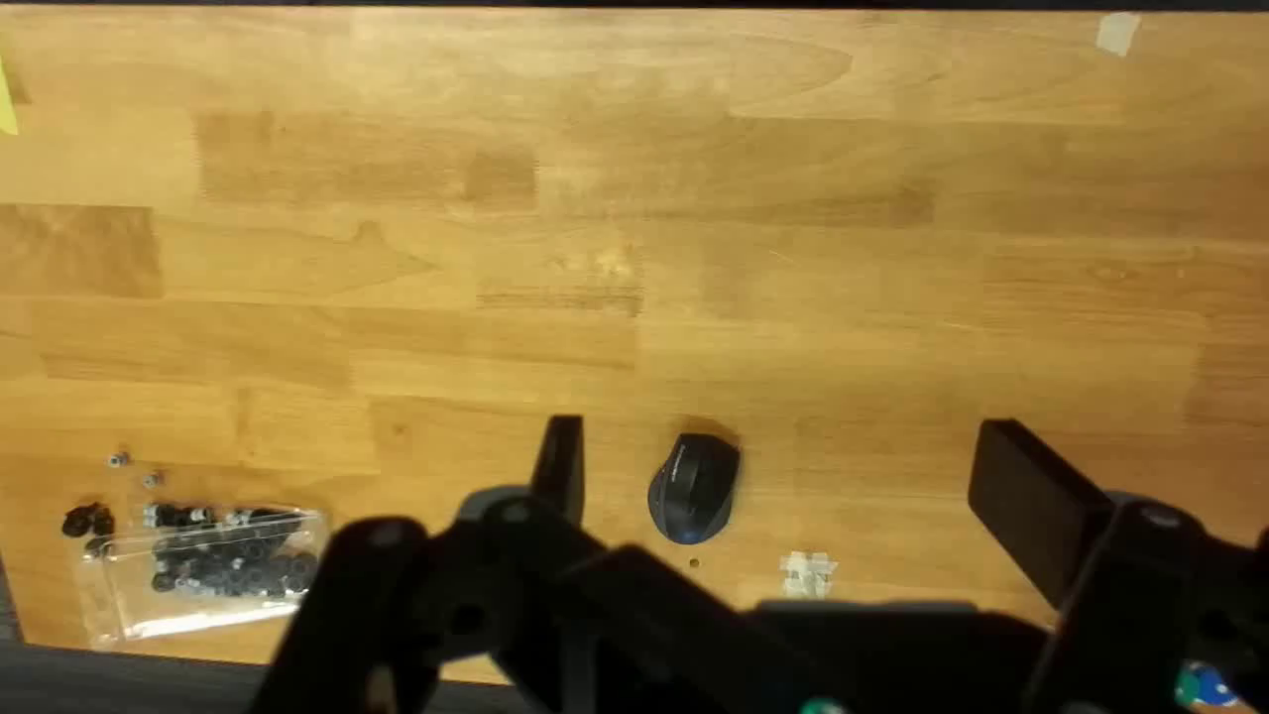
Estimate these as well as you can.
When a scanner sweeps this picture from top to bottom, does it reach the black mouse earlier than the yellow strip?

no

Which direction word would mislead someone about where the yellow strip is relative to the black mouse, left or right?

right

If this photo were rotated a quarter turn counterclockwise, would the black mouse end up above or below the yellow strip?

above

